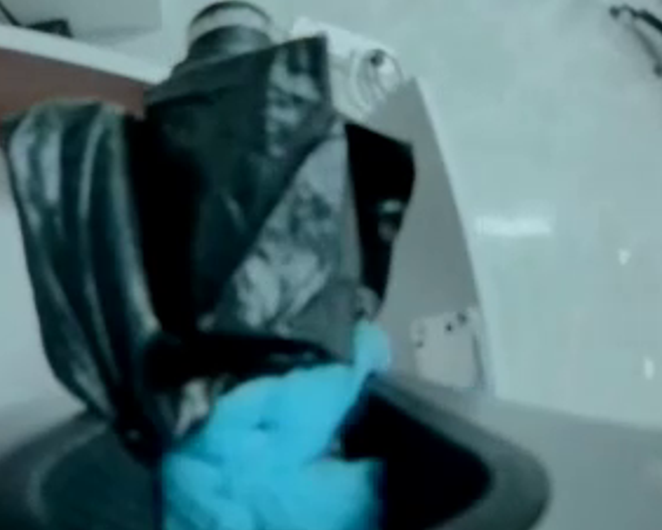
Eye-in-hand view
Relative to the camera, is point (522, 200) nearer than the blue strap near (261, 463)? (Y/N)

N.

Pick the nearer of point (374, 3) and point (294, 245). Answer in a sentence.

That's point (294, 245).

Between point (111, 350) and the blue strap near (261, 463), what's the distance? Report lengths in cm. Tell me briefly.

roughly 3.9 cm

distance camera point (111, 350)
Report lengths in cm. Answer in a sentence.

The camera is 5.5 cm from point (111, 350).

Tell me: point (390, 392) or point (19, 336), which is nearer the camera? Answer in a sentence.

That would be point (390, 392).

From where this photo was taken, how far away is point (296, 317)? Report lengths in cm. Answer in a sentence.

It's roughly 7.2 cm from the lens.

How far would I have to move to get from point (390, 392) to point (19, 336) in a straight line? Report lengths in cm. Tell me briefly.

Just about 20.1 cm.

